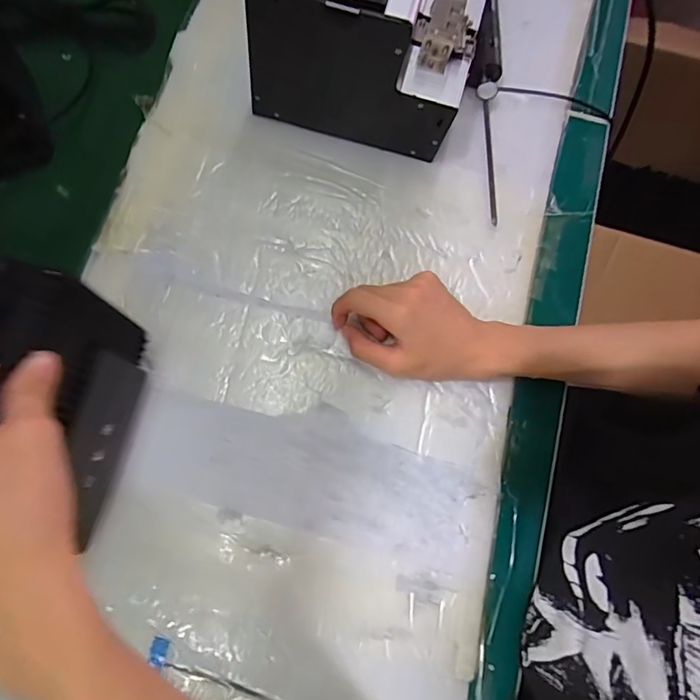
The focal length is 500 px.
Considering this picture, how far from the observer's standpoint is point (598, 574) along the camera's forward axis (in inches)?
12.67

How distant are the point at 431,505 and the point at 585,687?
14.6cm

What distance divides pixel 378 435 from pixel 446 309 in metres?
0.116

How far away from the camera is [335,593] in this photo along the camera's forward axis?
0.386 m

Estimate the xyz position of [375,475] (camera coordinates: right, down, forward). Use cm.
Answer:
(1.7, 10.2, 41.2)

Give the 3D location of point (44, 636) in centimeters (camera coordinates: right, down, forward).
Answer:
(-12.2, 11.4, 18.7)

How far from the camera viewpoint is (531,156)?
501 millimetres

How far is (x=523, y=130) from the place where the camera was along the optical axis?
50.5 centimetres

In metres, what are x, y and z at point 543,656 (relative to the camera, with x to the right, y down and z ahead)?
(0.122, 0.198, 0.342)

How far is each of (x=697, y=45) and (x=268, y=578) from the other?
3.712 ft

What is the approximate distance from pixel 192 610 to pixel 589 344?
36.5 cm

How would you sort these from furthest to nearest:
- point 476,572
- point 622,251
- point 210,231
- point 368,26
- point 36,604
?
point 622,251
point 210,231
point 476,572
point 368,26
point 36,604

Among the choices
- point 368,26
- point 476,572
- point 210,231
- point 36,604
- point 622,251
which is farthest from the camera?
point 622,251

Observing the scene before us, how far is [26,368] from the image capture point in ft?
0.778

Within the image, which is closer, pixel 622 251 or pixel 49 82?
pixel 49 82

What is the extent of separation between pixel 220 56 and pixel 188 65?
3.3 cm

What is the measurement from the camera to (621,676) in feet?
0.914

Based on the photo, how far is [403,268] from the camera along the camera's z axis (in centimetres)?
45.5

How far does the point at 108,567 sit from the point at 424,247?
14.72 inches

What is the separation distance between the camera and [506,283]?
0.464 metres

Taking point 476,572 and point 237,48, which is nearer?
point 476,572

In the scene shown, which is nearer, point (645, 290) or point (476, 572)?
point (476, 572)

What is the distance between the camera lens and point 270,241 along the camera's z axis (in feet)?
1.463
